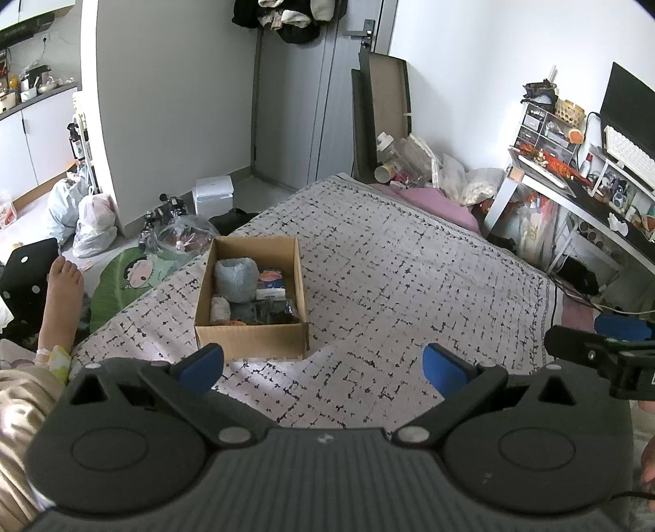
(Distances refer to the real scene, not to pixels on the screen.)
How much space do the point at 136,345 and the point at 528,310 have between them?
783 mm

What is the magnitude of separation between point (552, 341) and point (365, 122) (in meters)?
0.935

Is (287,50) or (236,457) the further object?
(287,50)

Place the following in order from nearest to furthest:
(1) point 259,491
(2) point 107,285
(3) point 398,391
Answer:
(1) point 259,491 < (3) point 398,391 < (2) point 107,285

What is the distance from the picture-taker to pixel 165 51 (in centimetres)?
93.3

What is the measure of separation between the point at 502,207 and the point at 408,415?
70.2cm

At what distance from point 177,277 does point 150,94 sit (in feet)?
3.423

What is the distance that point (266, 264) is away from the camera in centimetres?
55.3

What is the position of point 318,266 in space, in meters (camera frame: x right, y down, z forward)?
(-0.011, -0.014, 0.616)

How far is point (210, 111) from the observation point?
1.344 m

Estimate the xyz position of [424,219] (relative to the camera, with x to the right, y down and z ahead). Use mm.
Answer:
(267, -145, 776)

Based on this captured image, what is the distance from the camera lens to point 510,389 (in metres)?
0.074

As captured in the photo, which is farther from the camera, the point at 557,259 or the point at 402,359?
the point at 557,259

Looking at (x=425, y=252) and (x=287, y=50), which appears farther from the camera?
(x=287, y=50)

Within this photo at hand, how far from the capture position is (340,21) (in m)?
1.029

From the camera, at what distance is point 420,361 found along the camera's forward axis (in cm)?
45.8

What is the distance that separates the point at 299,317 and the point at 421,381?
0.217 m

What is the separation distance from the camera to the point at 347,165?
145.0 cm

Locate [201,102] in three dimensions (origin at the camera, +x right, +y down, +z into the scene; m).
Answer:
(-0.615, -0.856, 1.270)

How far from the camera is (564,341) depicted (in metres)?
0.129

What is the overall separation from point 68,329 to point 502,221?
1439 mm

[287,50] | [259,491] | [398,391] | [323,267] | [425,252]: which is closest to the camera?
[259,491]

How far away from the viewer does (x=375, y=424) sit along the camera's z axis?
38.1 cm
